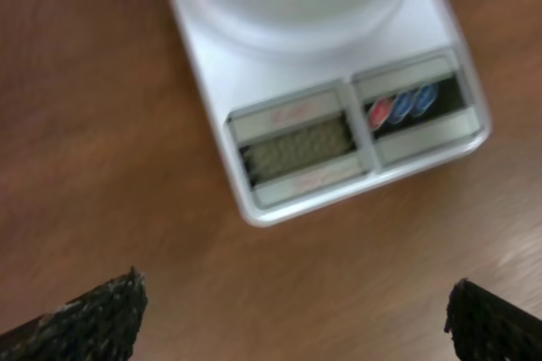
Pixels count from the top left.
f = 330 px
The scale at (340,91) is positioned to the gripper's right.
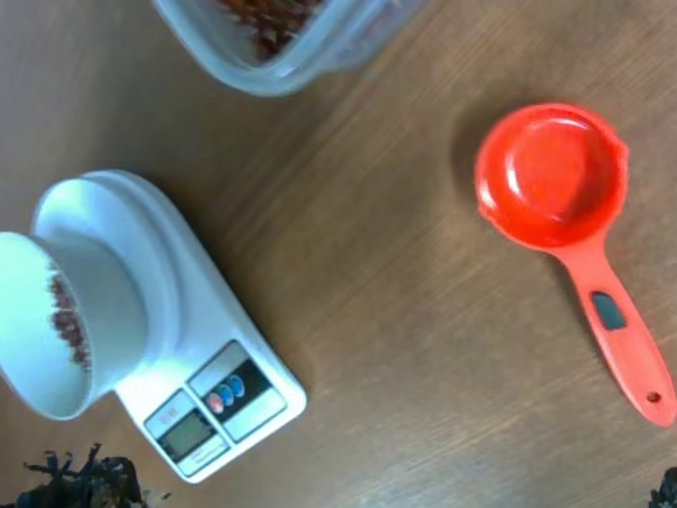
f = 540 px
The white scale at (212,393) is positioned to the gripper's left.
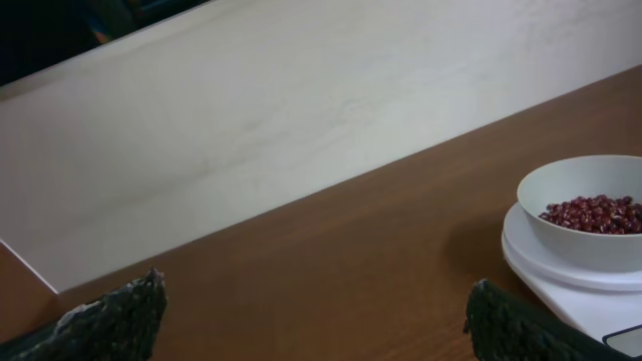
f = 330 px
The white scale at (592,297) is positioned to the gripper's right.
